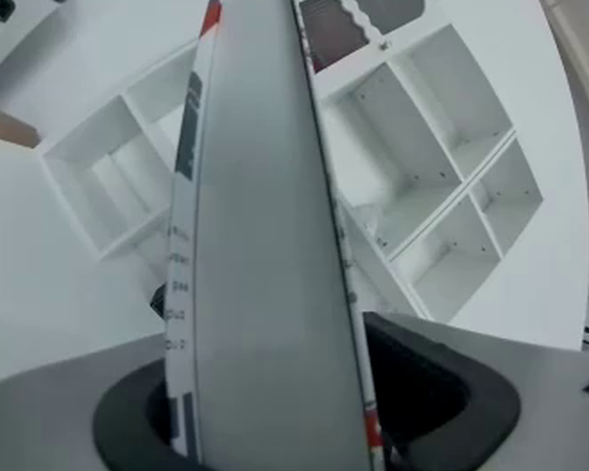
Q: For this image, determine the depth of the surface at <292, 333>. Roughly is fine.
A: 74 mm
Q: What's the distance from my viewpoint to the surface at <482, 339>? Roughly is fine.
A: 74 mm
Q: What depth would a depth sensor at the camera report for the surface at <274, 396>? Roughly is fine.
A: 70 mm
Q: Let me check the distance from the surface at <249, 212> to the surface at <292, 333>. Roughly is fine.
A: 38 mm
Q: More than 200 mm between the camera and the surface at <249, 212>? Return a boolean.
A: false
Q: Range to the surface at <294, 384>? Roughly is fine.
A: 71 mm
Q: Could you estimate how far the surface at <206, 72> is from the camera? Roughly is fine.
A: 90 mm
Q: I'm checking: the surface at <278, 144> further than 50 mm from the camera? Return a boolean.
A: true
